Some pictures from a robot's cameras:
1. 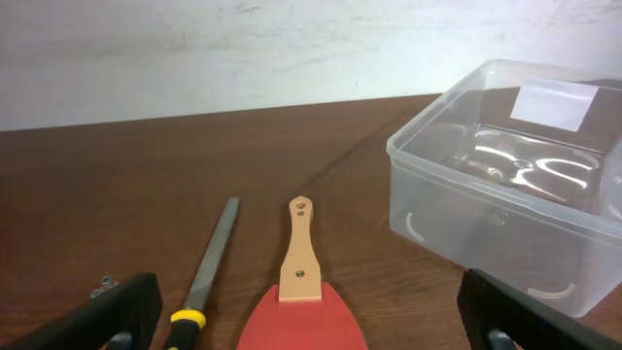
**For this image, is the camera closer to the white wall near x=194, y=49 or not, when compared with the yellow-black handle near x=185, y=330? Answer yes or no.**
no

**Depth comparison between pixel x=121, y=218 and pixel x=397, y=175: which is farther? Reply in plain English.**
Pixel x=121, y=218 lies farther out.

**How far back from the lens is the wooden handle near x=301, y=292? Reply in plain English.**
That's 24.9 cm.

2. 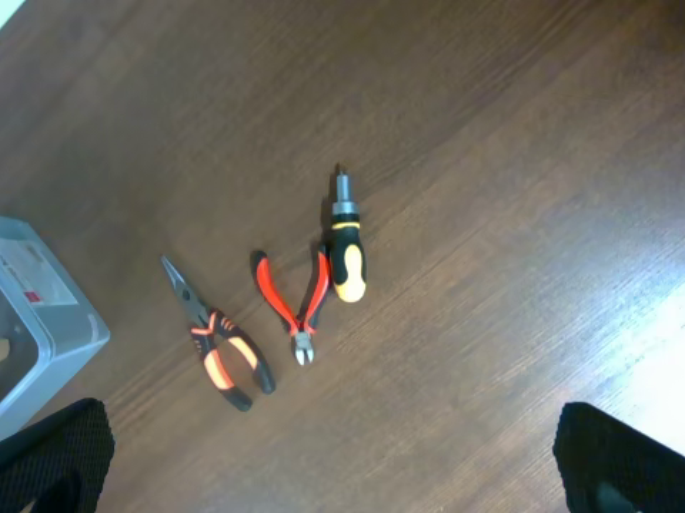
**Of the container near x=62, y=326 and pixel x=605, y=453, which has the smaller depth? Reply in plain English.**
The nearer one is pixel x=605, y=453.

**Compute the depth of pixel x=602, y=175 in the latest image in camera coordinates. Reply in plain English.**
That's 38.5 cm.

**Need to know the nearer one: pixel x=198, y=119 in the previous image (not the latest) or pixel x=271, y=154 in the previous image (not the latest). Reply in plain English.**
Pixel x=271, y=154 in the previous image (not the latest) is closer to the camera.

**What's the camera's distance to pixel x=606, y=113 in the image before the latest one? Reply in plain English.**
39.0 cm or so.

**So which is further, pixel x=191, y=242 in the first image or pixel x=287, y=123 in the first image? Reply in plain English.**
Pixel x=287, y=123 in the first image is more distant.

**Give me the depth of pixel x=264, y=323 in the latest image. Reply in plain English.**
Depth: 43.4 cm.

